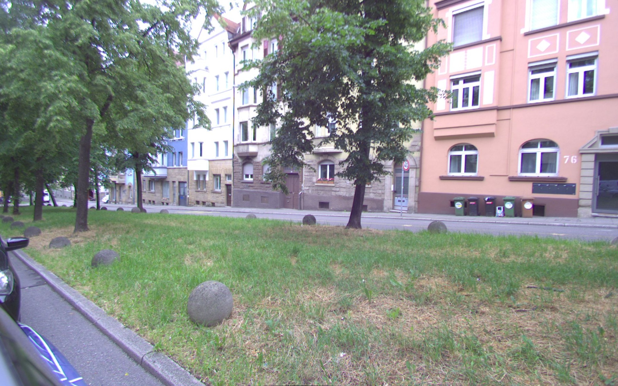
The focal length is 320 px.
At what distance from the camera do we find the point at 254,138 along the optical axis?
103ft

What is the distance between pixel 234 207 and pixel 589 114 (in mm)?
25116

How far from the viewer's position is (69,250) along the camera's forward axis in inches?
308

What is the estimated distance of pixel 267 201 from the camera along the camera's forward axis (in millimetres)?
26728

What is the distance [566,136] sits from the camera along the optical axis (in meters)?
13.7

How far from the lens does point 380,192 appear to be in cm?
1966

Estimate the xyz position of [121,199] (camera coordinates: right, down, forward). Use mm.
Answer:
(-28319, 1170, 49872)

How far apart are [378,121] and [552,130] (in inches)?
421

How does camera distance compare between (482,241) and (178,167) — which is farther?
(178,167)

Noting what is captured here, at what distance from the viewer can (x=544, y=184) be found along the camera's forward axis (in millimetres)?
14259

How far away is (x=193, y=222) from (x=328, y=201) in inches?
450

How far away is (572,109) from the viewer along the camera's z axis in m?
13.6

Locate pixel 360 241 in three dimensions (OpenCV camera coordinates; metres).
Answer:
(1.24, 1.05, 6.99)

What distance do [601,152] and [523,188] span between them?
3.00m

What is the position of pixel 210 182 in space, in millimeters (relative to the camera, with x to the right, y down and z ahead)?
(-9643, -925, 32875)

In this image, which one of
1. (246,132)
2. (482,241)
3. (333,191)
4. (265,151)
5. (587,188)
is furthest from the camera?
(246,132)

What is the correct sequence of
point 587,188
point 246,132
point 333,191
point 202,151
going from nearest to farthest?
point 587,188
point 333,191
point 246,132
point 202,151

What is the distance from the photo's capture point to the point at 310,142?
816 centimetres

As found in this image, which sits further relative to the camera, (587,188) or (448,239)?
(587,188)

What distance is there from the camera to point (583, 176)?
43.8ft

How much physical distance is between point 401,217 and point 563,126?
7.77 meters

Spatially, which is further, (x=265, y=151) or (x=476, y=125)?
(x=265, y=151)

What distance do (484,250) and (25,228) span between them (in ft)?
55.5
